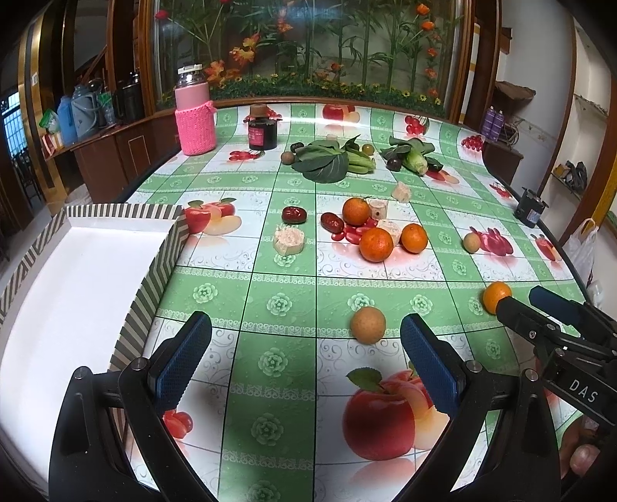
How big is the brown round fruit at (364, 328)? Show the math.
True span ≈ 2.7 cm
Opposite edges: (355, 339), (381, 311)
Span in pixels = √((381 − 355)² + (339 − 311)²) = 38 px
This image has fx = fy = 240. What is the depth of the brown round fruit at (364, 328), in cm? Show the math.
Depth = focal length × true span ÷ span in pixels = 240 × 2.7 ÷ 38 = 17.1 cm
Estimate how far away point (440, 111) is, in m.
1.082
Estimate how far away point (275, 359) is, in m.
0.155
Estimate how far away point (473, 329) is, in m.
0.172
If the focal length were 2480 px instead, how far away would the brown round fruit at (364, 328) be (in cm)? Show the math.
Depth = focal length × true span ÷ span in pixels = 2480 × 2.7 ÷ 38 = 176.2 cm
